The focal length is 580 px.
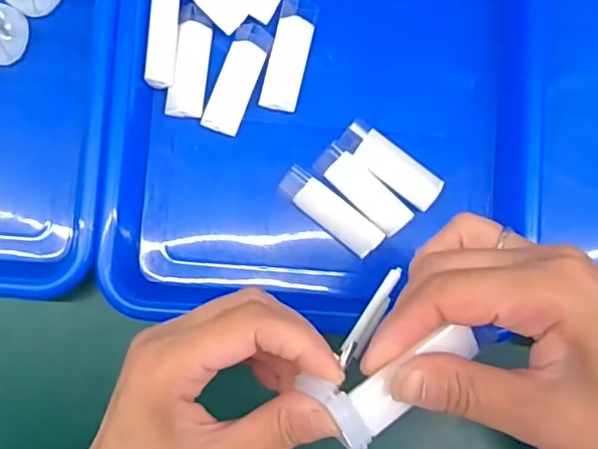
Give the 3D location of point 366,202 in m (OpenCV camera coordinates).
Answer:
(0.040, -0.013, 0.343)

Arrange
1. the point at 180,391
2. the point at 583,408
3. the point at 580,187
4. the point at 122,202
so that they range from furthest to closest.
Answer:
the point at 580,187 → the point at 122,202 → the point at 180,391 → the point at 583,408

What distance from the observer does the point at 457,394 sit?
0.20 metres

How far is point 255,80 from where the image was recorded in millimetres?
352

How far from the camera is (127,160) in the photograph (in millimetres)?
328

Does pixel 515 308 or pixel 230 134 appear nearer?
pixel 515 308

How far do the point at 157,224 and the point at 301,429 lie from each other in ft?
0.56

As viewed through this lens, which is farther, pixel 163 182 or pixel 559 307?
pixel 163 182

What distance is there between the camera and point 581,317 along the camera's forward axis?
19.2 cm

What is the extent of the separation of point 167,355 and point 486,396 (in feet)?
0.37

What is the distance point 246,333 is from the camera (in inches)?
8.26

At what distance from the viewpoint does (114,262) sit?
318 millimetres

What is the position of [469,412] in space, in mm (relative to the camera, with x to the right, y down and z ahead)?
(59, 66, 203)

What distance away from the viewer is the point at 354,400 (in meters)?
0.21

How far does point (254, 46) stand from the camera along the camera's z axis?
35.0 cm

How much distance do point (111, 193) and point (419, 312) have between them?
0.19m

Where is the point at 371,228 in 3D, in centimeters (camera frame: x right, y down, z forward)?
(4.2, 0.2, 34.1)

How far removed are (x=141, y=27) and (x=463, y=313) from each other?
9.57 inches

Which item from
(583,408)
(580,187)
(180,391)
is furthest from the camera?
(580,187)

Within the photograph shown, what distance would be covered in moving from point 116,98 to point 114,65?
0.062 feet

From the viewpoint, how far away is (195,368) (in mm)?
208

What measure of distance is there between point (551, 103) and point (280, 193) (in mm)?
277
